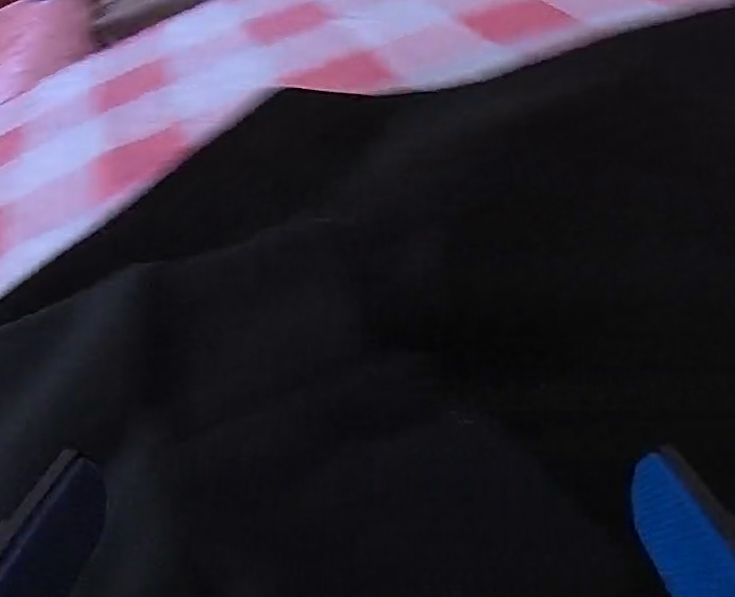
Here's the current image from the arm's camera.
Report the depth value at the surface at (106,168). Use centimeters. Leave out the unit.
32.4
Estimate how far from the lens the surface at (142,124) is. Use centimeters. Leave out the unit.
34.8
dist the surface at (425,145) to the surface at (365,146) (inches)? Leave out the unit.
1.1
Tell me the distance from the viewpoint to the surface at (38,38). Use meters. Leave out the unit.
1.008
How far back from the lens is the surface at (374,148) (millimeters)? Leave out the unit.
243
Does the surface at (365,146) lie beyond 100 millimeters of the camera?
yep
